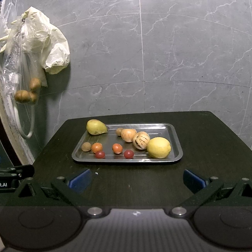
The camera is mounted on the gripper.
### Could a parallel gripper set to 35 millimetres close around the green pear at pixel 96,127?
Nope

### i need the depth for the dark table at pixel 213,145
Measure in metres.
About 0.393 metres

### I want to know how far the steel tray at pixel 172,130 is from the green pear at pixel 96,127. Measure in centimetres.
About 23.3 centimetres

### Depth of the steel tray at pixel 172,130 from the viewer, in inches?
About 17.1 inches

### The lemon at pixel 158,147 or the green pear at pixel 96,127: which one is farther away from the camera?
The green pear

